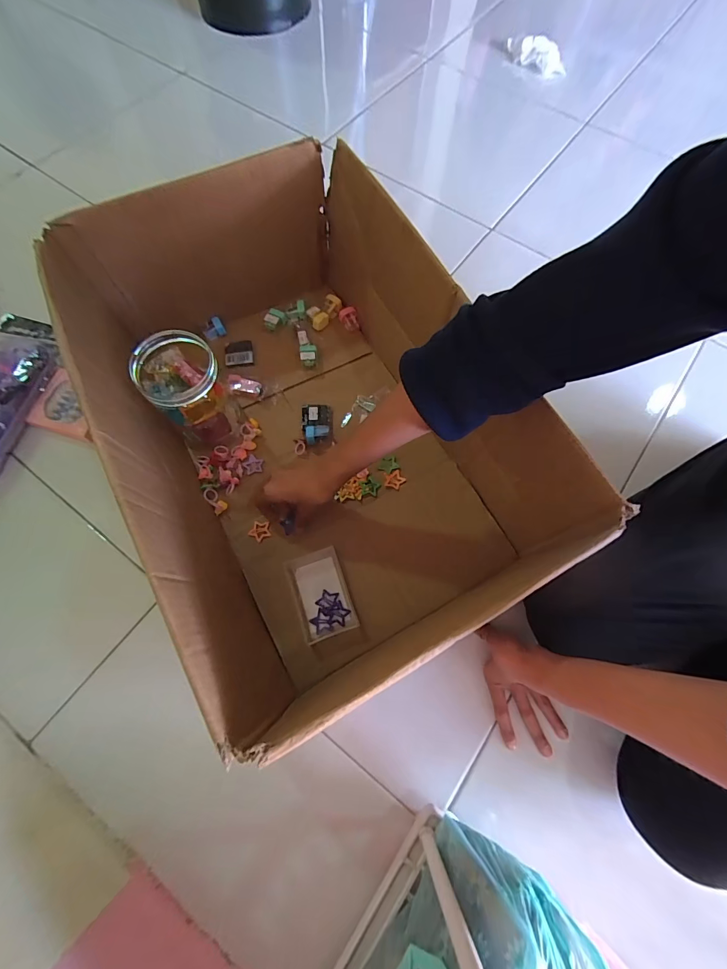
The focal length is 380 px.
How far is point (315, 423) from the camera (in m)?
0.517
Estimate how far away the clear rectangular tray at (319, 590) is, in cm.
45.0
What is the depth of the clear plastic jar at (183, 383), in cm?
47.2
